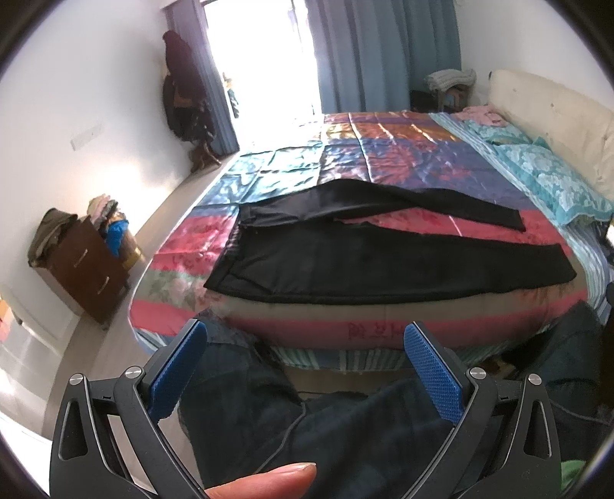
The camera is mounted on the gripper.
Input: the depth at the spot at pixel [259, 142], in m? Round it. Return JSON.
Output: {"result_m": 1.3}
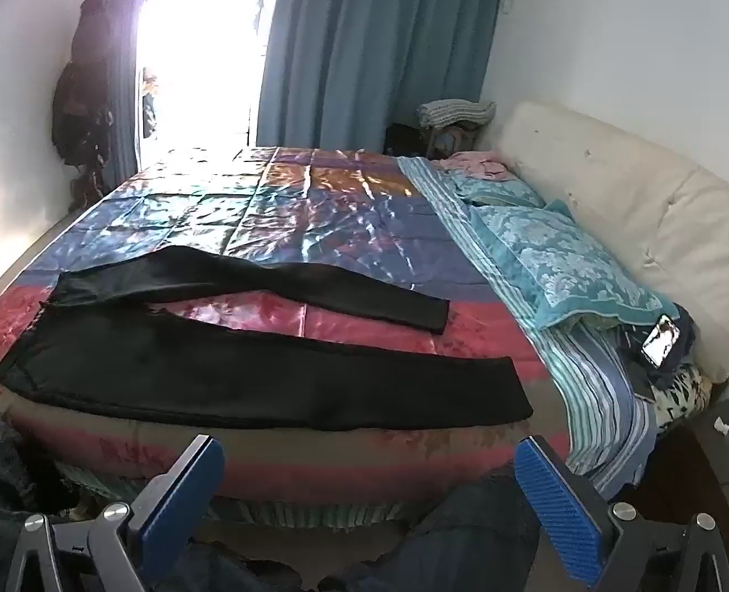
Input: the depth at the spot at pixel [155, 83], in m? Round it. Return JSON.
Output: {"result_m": 2.4}
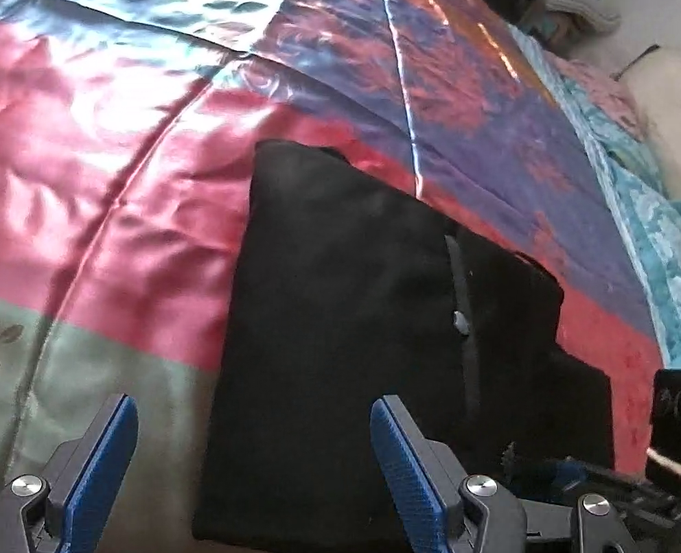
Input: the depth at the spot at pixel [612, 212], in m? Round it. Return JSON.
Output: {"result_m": 0.8}
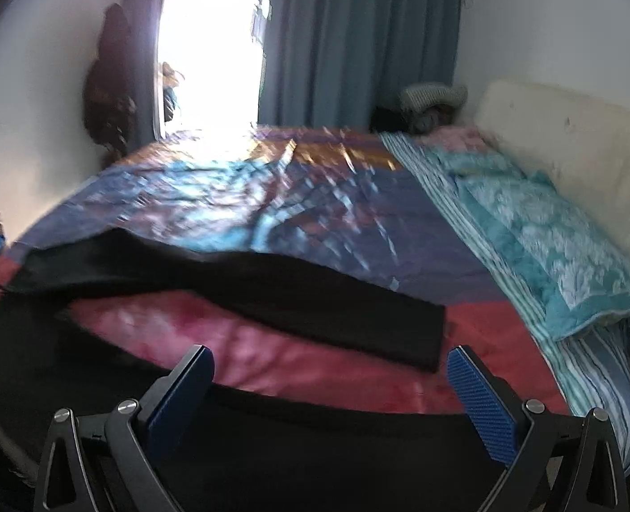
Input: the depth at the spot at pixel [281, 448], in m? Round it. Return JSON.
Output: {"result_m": 0.2}
